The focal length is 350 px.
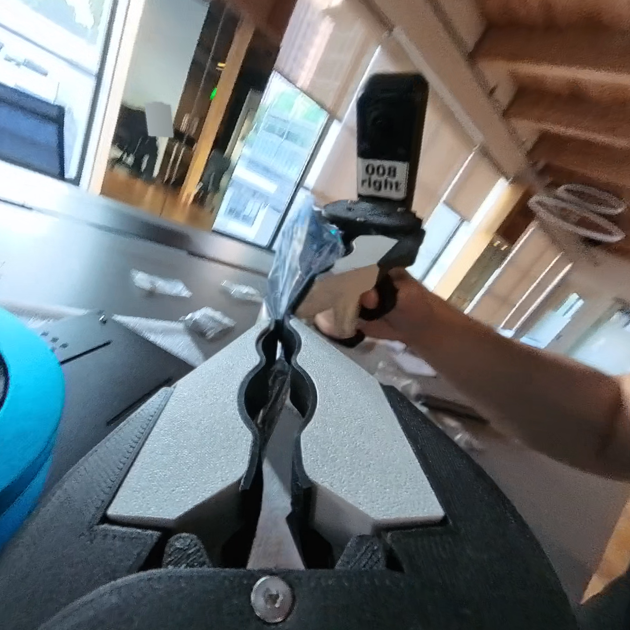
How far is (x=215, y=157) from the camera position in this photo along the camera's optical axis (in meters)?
3.179

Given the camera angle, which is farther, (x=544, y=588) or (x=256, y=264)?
(x=256, y=264)

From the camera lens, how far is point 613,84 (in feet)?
14.236

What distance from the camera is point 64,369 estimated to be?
0.204m

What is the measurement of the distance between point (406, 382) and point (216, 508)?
486 mm

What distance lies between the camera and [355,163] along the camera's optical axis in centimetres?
440.8

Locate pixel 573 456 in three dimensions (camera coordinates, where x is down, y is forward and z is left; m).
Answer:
(0.136, 0.341, -0.237)

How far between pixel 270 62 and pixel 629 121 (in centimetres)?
399.9

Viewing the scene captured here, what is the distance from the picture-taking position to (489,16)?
4.317 metres

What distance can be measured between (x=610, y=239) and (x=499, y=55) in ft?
7.506

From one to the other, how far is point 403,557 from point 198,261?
1.736ft

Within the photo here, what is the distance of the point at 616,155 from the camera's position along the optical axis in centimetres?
544.2

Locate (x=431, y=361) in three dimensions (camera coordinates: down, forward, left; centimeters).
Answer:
(4.8, 34.6, -10.7)

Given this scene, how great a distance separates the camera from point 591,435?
0.330 metres

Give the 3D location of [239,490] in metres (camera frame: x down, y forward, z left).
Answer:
(0.035, 0.065, 0.015)

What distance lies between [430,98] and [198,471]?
5.321m

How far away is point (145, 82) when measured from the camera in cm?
254.9

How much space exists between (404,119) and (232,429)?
9.66 inches

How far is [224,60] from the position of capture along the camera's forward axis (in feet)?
9.310
